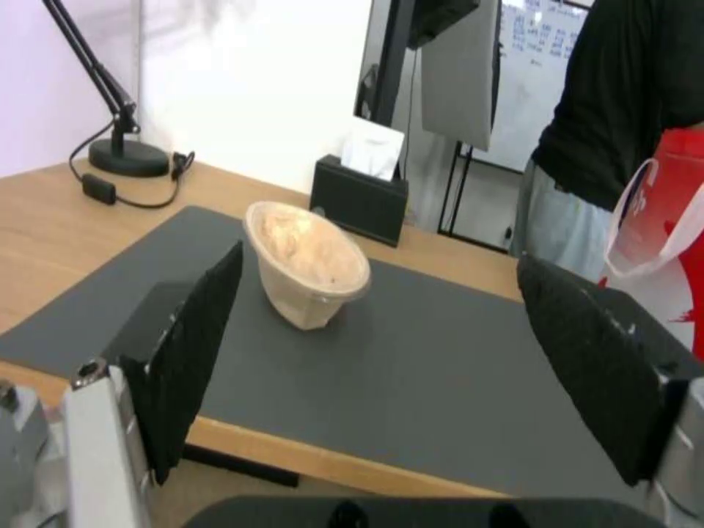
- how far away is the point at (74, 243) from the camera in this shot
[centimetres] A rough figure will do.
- The camera is 44 cm from the point at (74, 243).
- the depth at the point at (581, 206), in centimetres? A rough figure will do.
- It's about 128 cm away.
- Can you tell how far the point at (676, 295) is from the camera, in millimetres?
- 479 mm or so.
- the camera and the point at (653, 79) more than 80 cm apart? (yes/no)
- yes
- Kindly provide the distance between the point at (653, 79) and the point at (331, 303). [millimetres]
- About 1298 mm.
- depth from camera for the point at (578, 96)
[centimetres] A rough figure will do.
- Estimated at 127 cm.
